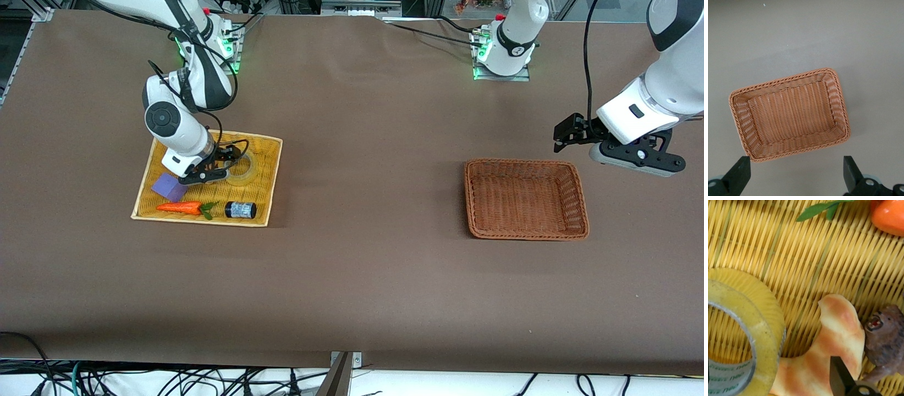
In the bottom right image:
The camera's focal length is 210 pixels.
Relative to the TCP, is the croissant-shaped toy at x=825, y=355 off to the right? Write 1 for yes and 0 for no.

1

